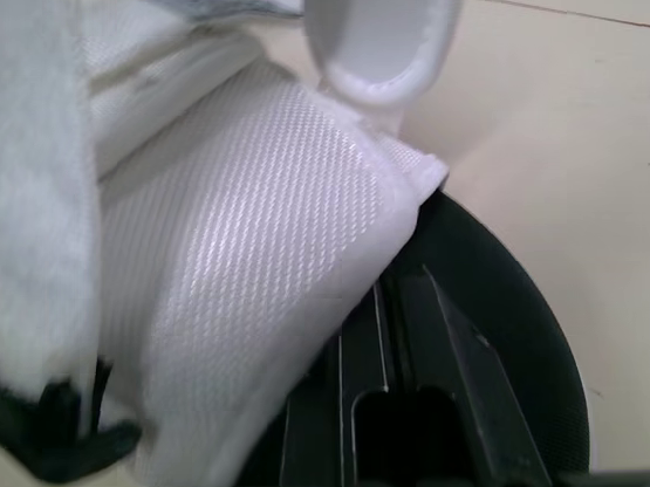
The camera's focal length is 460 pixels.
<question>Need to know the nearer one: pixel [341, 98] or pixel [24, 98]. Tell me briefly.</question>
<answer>That would be pixel [24, 98].</answer>
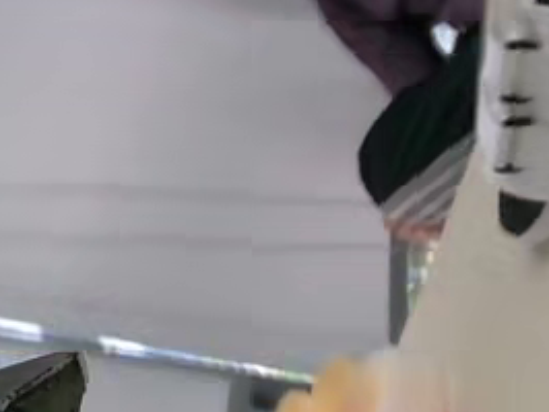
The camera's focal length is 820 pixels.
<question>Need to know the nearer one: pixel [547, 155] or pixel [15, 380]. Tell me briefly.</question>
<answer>That would be pixel [15, 380].</answer>
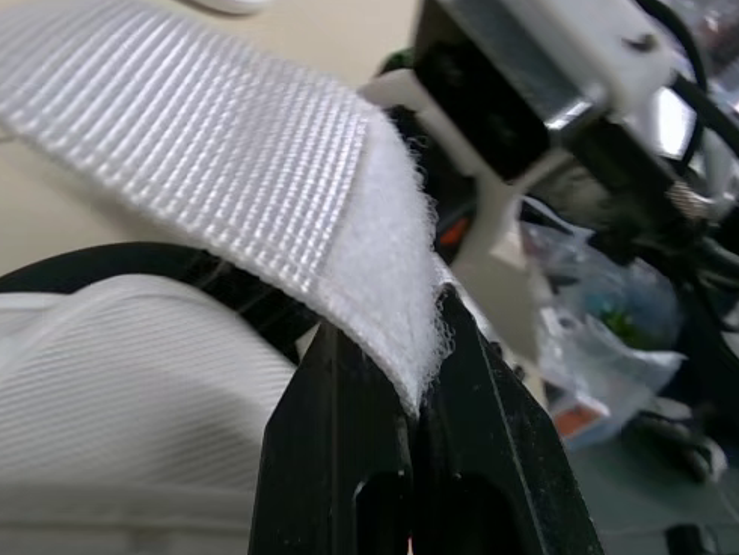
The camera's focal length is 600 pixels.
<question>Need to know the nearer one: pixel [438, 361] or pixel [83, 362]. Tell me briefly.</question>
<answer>That would be pixel [438, 361].</answer>
